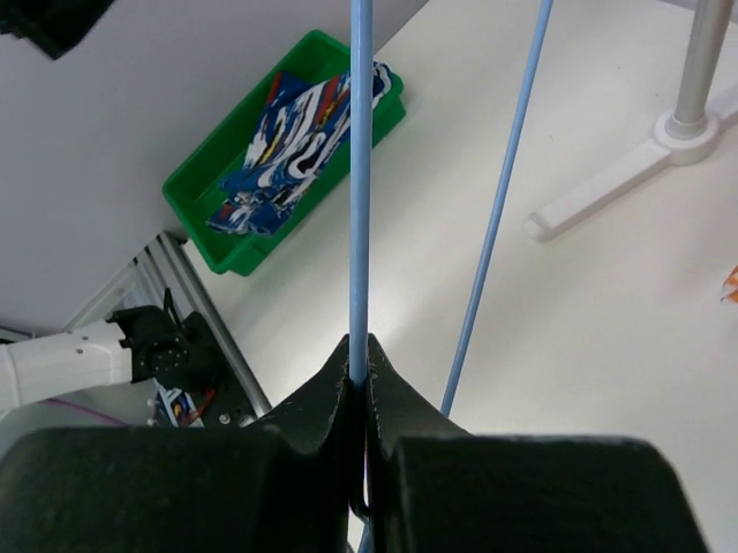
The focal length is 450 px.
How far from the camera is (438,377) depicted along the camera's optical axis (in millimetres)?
493

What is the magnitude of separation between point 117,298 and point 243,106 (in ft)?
1.306

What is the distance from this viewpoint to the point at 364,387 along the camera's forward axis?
102 mm

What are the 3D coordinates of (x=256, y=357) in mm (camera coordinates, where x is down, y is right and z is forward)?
(105, -152, 610)

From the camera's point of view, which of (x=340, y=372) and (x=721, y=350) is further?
(x=721, y=350)

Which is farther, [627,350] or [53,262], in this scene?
[53,262]

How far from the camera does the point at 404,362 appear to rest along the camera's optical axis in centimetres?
51.7

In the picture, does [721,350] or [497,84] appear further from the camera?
[497,84]

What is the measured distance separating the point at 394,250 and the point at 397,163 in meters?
0.137

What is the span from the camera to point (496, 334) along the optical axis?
48.4 cm

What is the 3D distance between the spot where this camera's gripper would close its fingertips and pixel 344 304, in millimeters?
433

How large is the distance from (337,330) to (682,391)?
1.195ft

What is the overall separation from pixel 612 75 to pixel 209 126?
0.590 m

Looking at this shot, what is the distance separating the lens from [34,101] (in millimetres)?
581

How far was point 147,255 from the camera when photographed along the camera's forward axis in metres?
0.795

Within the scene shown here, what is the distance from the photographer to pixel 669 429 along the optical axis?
1.276 feet

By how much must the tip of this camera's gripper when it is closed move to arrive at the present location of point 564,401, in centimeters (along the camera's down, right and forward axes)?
(9.7, 19.2, 28.3)

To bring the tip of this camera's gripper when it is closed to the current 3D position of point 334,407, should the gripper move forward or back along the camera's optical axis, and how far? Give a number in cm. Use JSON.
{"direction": "back", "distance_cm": 6.1}

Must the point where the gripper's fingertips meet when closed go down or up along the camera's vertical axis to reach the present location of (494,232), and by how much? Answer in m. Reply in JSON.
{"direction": "up", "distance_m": 0.076}

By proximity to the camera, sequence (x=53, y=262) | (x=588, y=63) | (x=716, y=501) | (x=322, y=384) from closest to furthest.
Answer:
(x=322, y=384) < (x=716, y=501) < (x=588, y=63) < (x=53, y=262)

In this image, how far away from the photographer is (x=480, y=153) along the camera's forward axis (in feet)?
1.899

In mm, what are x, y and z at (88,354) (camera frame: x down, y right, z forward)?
(80, -303, 483)

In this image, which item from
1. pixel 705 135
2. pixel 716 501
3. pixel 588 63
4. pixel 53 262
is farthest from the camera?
pixel 53 262

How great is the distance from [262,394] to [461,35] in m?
0.592

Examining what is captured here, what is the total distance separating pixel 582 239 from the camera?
48.2 centimetres

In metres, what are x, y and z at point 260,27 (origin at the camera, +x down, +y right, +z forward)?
(-0.388, -0.166, 0.685)

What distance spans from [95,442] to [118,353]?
1.756ft
